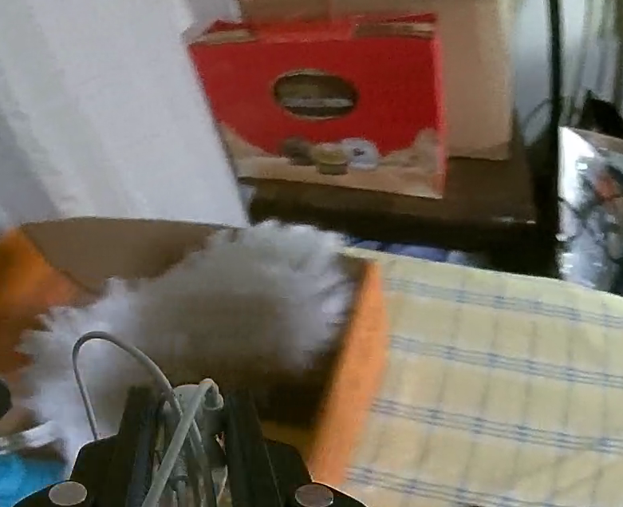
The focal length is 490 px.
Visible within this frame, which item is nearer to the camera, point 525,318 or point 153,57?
point 525,318

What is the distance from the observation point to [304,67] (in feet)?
1.910

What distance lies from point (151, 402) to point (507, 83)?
2.144 ft

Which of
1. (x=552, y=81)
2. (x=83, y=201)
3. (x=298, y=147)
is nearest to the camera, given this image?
(x=83, y=201)

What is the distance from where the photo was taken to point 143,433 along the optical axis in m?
0.093

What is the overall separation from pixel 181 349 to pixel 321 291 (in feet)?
0.259

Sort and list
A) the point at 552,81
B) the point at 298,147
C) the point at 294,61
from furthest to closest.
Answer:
the point at 552,81
the point at 298,147
the point at 294,61

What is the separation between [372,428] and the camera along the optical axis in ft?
0.955

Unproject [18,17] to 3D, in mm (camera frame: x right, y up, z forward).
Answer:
(-225, 200, 313)

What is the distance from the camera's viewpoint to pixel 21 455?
248mm

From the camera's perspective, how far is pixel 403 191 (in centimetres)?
68.5

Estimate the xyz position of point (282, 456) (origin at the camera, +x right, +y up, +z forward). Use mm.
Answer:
(-4, -40, 92)

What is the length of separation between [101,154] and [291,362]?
1.039 ft

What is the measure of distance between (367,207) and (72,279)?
1.397 ft

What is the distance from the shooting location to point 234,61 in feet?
1.975

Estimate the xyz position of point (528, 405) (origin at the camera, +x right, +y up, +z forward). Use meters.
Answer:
(0.144, -0.093, 0.283)

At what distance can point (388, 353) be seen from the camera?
32.5 cm

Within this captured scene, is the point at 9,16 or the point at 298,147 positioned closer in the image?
the point at 9,16

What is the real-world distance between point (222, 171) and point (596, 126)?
696 mm

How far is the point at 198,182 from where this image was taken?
0.595 meters

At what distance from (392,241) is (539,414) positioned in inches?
17.56

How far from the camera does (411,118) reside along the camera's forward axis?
59.3 centimetres
